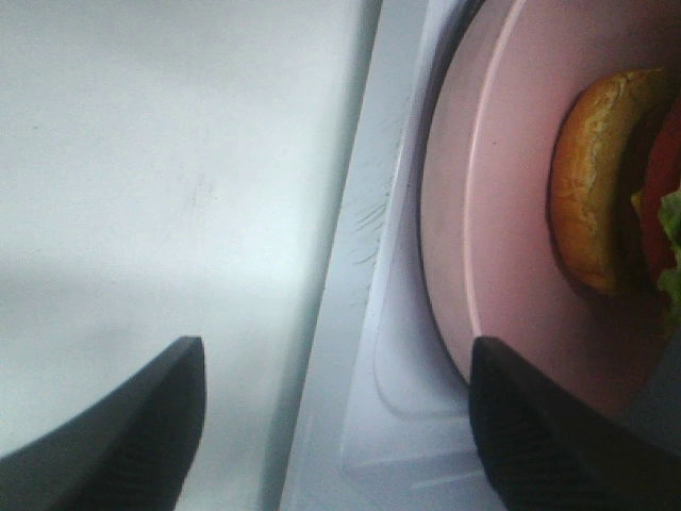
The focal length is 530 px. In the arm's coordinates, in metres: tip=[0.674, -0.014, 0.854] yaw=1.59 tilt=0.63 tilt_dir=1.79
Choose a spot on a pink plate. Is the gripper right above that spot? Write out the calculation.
Pink plate: at (526, 58)
Spot straight below the gripper: (178, 264)
Offset right in the image ≈ 0.143 m
Offset up in the image ≈ 0.078 m
Image right, in the arm's axes = (cos(yaw), sin(yaw)) = (cos(1.59), sin(1.59)) = (-0.019, 1.000)
Image up, in the arm's axes = (-sin(yaw), cos(yaw)) = (-1.000, -0.019)
Move = offset right * image right + offset up * image up = 0.143 * (-0.019, 1.000) + 0.078 * (-1.000, -0.019) = (-0.081, 0.142) m
New position = tip + move = (0.674, -0.014) + (-0.081, 0.142) = (0.593, 0.128) m
Distance to move = sqrt((-0.081)^2 + 0.142^2) = 0.163 m
Lined up (within 0.02 m)? 0.163 >= 0.02, so no
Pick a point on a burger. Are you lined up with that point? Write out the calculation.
Burger: at (615, 165)
Spot straight below the gripper: (178, 264)
Offset right in the image ≈ 0.173 m
Offset up in the image ≈ 0.033 m
Image right, in the arm's axes = (cos(yaw), sin(yaw)) = (cos(1.59), sin(1.59)) = (-0.019, 1.000)
Image up, in the arm's axes = (-sin(yaw), cos(yaw)) = (-1.000, -0.019)
Move = offset right * image right + offset up * image up = 0.173 * (-0.019, 1.000) + 0.033 * (-1.000, -0.019) = (-0.036, 0.172) m
New position = tip + move = (0.674, -0.014) + (-0.036, 0.172) = (0.638, 0.158) m
Distance to move = sqrt((-0.036)^2 + 0.172^2) = 0.176 m
Lined up (within 0.02 m)? 0.176 >= 0.02, so no
